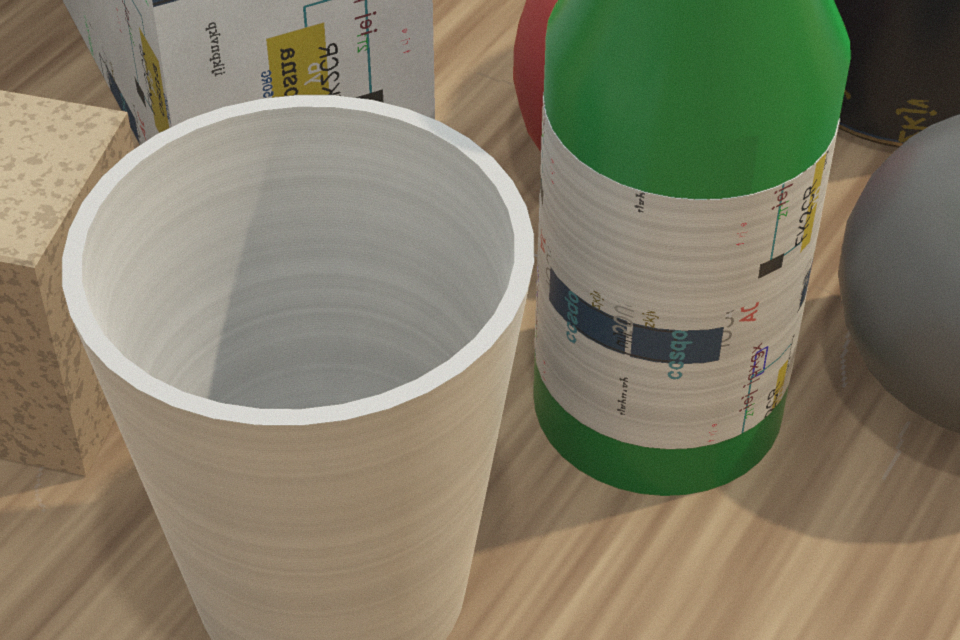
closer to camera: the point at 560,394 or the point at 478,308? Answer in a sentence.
The point at 478,308 is closest.
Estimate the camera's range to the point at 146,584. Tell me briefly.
Depth: 0.352 metres.
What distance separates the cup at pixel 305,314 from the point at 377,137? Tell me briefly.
Around 0.043 metres.
